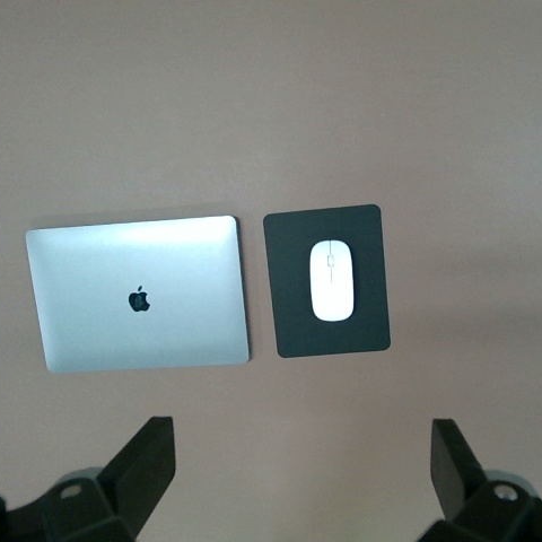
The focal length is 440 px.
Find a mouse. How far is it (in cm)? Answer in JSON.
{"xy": [330, 260], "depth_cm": 61.1}
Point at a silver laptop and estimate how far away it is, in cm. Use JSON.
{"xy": [139, 294], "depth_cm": 62.0}
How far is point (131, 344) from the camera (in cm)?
63.2
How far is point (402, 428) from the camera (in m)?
0.65
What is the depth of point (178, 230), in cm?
60.6
